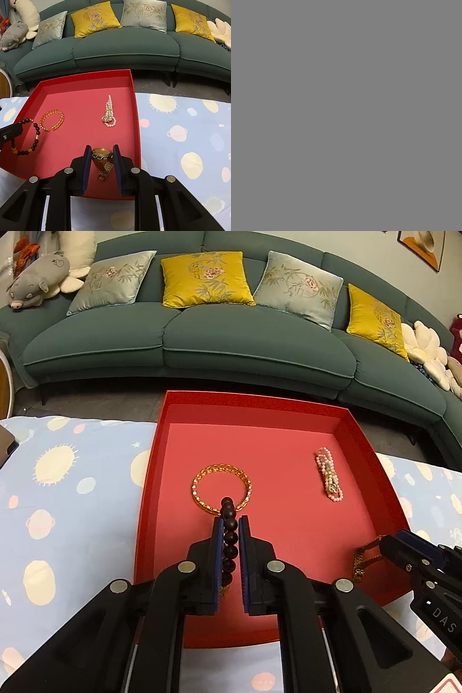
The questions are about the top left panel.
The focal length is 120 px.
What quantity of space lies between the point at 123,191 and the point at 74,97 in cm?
25.3

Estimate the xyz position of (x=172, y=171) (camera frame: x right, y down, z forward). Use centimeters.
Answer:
(8.8, 8.3, 14.9)

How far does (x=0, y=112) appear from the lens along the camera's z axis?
28.7 cm

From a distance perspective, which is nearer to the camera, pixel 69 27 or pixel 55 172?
pixel 55 172

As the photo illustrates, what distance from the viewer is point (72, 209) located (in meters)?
0.121

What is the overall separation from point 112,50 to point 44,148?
64.6 centimetres

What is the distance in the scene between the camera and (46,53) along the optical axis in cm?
70.1

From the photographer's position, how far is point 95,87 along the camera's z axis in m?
0.281

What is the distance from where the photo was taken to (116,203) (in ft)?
0.421

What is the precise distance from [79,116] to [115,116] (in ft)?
0.237

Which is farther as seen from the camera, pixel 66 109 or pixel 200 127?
pixel 66 109

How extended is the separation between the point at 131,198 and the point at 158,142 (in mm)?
99

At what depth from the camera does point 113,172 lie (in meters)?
0.157

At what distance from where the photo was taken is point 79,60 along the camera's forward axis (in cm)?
70.2

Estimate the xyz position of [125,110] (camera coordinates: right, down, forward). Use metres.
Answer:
(0.021, -0.010, 0.232)

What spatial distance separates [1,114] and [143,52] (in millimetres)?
769

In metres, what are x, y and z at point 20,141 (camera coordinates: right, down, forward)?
(-0.202, 0.055, 0.187)

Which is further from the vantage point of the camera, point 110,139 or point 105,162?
point 110,139

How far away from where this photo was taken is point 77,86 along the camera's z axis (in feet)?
0.915

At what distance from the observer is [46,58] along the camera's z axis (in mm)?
696

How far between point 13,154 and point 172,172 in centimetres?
29.3

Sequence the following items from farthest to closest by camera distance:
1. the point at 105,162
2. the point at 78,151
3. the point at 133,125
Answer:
the point at 133,125 > the point at 78,151 > the point at 105,162

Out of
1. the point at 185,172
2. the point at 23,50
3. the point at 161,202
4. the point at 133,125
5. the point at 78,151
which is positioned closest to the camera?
the point at 161,202
